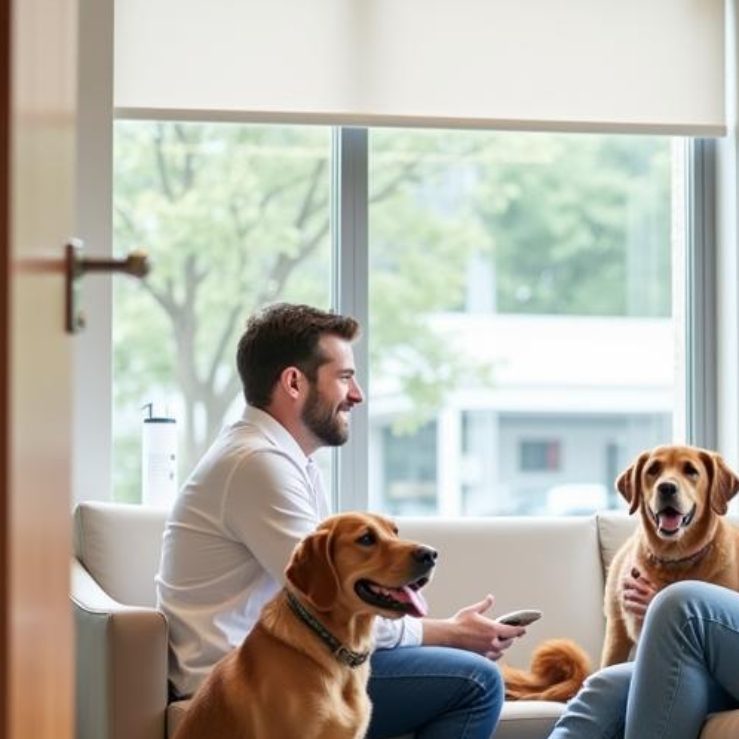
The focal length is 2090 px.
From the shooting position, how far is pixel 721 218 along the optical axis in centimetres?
564

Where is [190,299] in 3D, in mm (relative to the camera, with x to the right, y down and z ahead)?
(-468, -184, 5521)

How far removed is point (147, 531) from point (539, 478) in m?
1.93

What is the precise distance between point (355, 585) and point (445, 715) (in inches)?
22.4

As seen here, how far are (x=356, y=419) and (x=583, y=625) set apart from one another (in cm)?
86

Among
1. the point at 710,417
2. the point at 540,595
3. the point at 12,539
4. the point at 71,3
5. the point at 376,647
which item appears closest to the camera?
the point at 12,539

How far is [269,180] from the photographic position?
5.45 m

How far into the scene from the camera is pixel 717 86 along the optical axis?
5.59m

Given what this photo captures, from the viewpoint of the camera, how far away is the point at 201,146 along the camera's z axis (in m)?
5.39

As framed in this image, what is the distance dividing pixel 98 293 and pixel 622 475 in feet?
4.70

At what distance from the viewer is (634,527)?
4.83 meters

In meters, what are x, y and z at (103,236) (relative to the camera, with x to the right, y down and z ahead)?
(-0.64, -0.32, 5.06)

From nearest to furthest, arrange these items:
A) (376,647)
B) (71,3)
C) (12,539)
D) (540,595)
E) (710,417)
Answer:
(12,539) → (71,3) → (376,647) → (540,595) → (710,417)

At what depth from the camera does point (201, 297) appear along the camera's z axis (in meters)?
5.54

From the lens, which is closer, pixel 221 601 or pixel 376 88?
pixel 221 601

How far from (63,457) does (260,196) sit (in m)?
2.95

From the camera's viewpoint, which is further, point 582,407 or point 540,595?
point 582,407

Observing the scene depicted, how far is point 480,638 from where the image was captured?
160 inches

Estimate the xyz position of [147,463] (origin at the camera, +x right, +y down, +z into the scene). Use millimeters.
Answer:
(-534, 228, 5062)

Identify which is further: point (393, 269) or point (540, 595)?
point (393, 269)

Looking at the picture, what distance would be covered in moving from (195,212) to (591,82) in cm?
109

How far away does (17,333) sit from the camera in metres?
2.27

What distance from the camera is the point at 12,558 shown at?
7.30 ft
